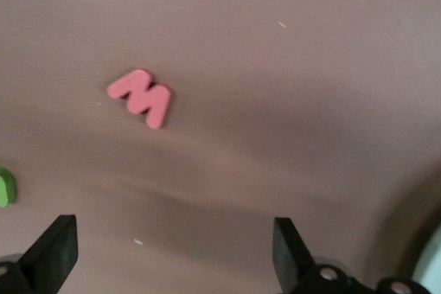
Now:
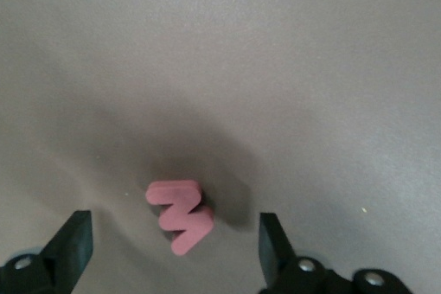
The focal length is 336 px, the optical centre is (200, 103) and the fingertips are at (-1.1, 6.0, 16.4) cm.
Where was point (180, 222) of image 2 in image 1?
[143, 102]
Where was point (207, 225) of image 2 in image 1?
[165, 94]
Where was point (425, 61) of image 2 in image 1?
out of view
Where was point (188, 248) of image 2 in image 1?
[161, 120]
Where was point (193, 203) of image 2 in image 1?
[145, 83]
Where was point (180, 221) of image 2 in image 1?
[142, 101]
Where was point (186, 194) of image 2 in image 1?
[137, 79]
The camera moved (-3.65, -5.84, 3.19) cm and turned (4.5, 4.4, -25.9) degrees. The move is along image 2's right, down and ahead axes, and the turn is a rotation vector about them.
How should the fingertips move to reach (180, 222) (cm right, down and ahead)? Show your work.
In image 1: (143, 102)
Lens distortion: small
Without the rotation = (143, 102) rotated by (-4.5, -4.4, 25.9) degrees = (117, 97)
Disparity in y = 97 − 222 = -125 px
Pixels from centre = 97 − 103 = -6 px
Depth = (focal length × move down − pixels from centre × move ahead) / disparity = (336 × (-5.84) − (-6) × 3.19) / (-125) = (-1962.24 − (-19.14)) / (-125) = -1943.1 / (-125) = 15.5 cm
Right of the camera = (x − centre x) × depth / focal length = (180 − 200) × 15.5 / 336 = -0.9 cm
Down from the camera = (y − centre y) × depth / focal length = (222 − 103) × 15.5 / 336 = 5.5 cm
Offset = (right, down, depth) − fingertips = (-0.9, 5.5, 15.5) − (-1.1, 6.0, 16.4) = (0.2, -0.5, -0.9) cm
Would closing now pinch that exact spot? yes
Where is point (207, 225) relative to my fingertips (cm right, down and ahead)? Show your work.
In image 1: (165, 94)
Lens distortion: small
Without the rotation = (165, 94) rotated by (-4.5, -4.4, 25.9) degrees = (141, 99)
Disparity in y = 99 − 225 = -126 px
Pixels from centre = 99 − 103 = -4 px
Depth = (focal length × move down − pixels from centre × move ahead) / disparity = (336 × (-5.84) − (-4) × 3.19) / (-126) = (-1962.24 − (-12.76)) / (-126) = -1949.48 / (-126) = 15.5 cm
Right of the camera = (x − centre x) × depth / focal length = (207 − 200) × 15.5 / 336 = 0.3 cm
Down from the camera = (y − centre y) × depth / focal length = (225 − 103) × 15.5 / 336 = 5.6 cm
Offset = (right, down, depth) − fingertips = (0.3, 5.6, 15.5) − (-1.1, 6.0, 16.4) = (1.4, -0.4, -0.9) cm
Would closing now pinch that exact spot? yes
